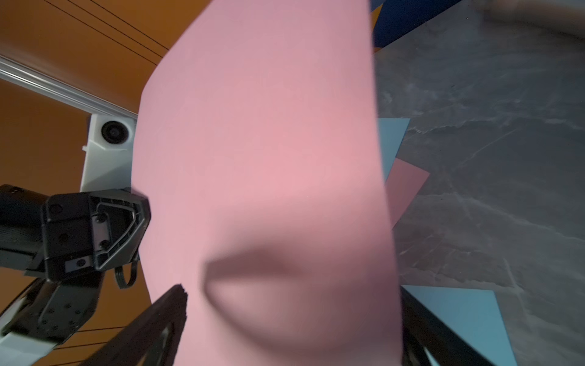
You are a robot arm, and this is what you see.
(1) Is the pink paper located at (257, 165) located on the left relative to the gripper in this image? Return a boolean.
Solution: true
